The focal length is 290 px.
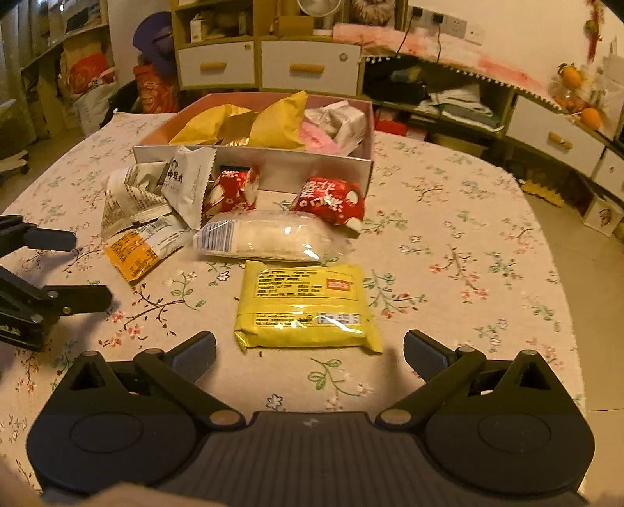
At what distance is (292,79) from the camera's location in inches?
35.76

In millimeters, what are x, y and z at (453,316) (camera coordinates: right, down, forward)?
(102, 36, 186)

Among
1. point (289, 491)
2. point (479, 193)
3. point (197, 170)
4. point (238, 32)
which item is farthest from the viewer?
point (238, 32)

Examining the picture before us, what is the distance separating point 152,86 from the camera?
1.051 meters

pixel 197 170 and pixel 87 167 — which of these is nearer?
pixel 197 170

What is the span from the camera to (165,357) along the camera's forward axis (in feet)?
0.293

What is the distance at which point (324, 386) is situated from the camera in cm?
15.2

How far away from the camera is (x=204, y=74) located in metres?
0.951

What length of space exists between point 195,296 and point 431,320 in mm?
163

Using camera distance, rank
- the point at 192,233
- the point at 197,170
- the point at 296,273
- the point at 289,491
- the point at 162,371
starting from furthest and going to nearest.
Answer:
the point at 192,233 → the point at 197,170 → the point at 296,273 → the point at 162,371 → the point at 289,491

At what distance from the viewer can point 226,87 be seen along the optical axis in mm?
983

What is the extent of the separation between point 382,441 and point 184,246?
0.694ft

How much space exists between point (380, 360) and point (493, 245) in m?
0.170

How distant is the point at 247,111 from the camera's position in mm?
355

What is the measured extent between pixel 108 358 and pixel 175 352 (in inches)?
4.03

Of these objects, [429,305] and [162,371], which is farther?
[429,305]

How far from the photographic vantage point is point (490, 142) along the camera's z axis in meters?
0.871

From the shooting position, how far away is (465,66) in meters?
0.690

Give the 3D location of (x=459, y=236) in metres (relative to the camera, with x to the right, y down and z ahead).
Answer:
(0.138, -0.027, 0.242)

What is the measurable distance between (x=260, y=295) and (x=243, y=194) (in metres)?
0.104

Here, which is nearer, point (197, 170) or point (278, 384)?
point (278, 384)

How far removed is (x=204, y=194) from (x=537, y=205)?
121.2 cm

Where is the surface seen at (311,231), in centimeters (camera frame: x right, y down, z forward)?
(0.1, -2.4, 20.5)
